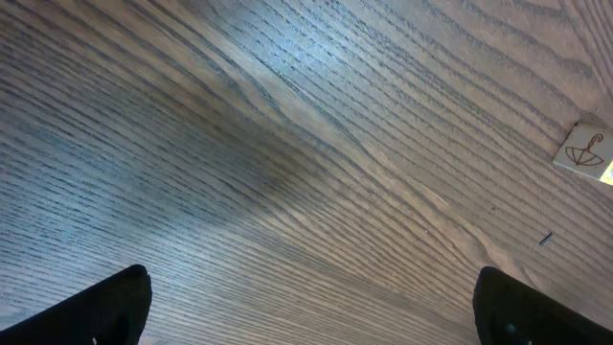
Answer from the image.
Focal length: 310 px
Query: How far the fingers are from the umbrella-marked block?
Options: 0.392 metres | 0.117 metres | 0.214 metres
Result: 0.214 metres
